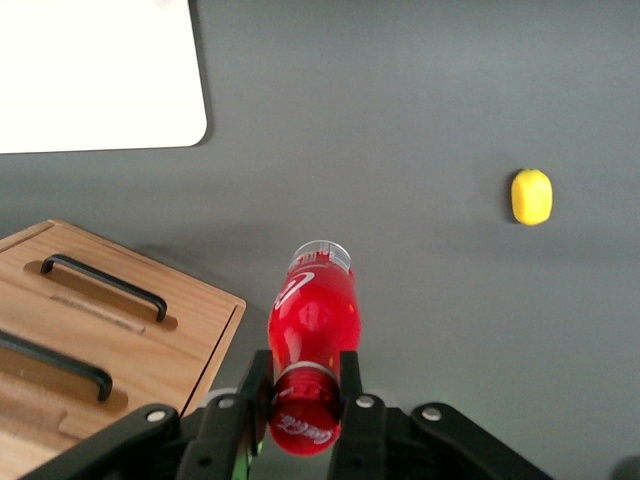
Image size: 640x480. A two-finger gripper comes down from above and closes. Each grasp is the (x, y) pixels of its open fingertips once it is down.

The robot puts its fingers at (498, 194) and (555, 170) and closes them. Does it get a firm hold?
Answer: Yes

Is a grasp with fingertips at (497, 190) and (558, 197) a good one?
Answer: Yes

